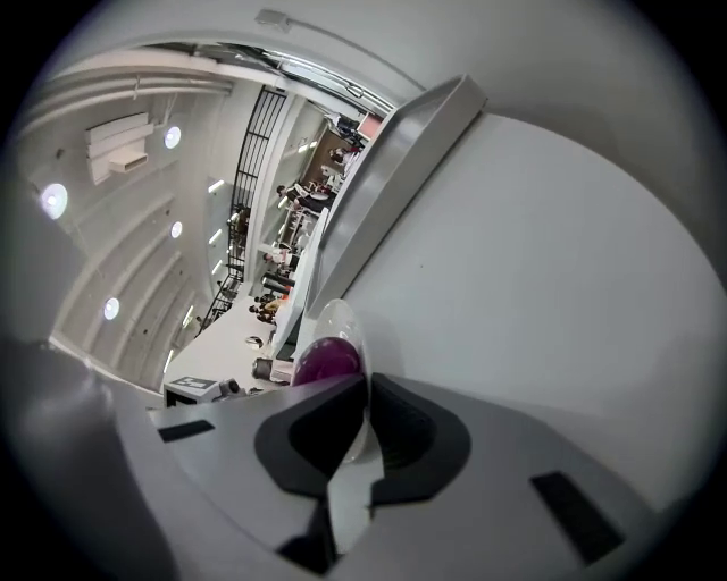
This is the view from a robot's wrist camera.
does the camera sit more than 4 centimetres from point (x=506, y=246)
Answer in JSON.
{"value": true}

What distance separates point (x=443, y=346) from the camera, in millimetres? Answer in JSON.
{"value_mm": 86}

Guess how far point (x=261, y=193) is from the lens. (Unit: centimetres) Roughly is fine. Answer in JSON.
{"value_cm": 391}

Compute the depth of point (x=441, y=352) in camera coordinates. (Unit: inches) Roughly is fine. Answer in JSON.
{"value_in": 3}

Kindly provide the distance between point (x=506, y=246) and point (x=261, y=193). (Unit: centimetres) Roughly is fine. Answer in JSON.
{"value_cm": 553}

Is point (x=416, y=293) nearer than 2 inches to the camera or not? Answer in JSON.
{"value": false}

